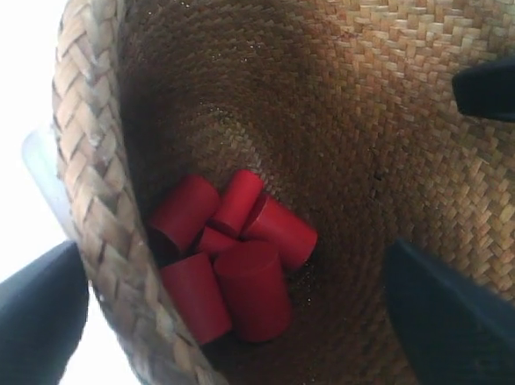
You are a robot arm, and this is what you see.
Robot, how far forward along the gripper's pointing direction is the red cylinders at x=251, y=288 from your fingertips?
Close to 10.3cm.
